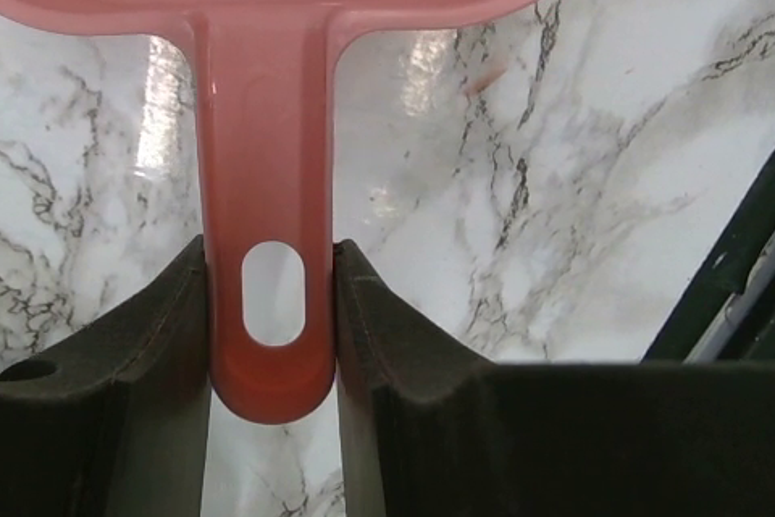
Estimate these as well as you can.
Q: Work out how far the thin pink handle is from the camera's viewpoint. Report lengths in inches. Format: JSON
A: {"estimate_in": 4.4}
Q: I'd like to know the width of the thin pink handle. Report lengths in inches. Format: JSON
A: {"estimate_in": 0.9}
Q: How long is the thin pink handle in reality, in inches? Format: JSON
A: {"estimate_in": 3.1}
